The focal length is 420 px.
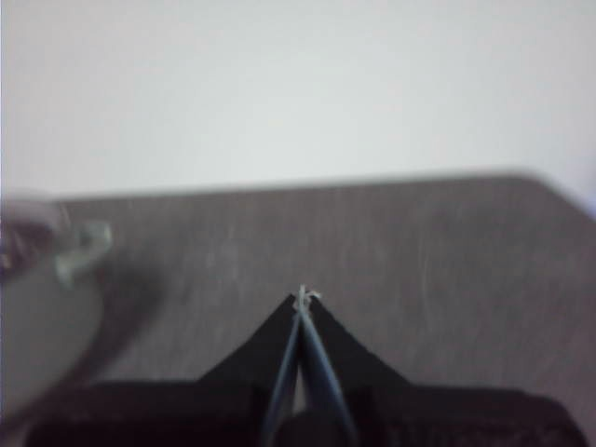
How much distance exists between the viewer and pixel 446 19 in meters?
0.671

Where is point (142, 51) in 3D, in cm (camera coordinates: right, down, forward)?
(-27.3, -28.6, 70.6)

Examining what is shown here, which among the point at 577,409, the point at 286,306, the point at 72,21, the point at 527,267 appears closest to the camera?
the point at 286,306

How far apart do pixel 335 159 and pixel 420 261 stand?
1.059 feet

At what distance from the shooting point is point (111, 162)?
789mm

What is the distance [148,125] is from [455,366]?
0.644 meters

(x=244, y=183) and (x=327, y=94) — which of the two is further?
(x=244, y=183)

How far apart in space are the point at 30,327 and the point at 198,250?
278mm

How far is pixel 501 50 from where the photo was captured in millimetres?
685

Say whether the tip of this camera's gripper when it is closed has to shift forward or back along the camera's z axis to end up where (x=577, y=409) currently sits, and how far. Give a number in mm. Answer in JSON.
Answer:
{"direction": "forward", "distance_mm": 193}

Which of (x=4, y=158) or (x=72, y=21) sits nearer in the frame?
(x=72, y=21)

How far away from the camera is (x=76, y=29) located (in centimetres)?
68.4

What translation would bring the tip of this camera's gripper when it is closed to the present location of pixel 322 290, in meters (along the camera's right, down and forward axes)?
(0.020, 0.053, 0.354)

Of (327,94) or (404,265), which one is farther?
(327,94)

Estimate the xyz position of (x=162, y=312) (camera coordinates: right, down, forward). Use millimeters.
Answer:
(-160, 101, 470)

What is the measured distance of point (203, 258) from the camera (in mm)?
569

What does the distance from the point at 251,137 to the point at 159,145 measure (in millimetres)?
171

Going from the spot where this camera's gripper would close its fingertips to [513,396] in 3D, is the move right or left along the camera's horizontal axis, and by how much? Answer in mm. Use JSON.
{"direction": "right", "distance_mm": 29}

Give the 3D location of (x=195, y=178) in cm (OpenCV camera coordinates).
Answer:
(-21.1, -8.4, 80.5)

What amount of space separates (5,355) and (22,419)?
0.069 meters

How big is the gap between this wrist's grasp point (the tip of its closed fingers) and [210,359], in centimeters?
30.0

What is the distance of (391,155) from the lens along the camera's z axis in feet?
2.567

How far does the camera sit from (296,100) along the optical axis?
745 mm

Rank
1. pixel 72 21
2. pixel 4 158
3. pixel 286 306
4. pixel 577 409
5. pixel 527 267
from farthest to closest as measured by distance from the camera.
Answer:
pixel 4 158 > pixel 72 21 > pixel 527 267 > pixel 577 409 > pixel 286 306

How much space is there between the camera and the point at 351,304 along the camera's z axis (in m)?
0.459

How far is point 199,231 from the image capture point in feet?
2.101

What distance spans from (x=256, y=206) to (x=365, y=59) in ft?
1.015
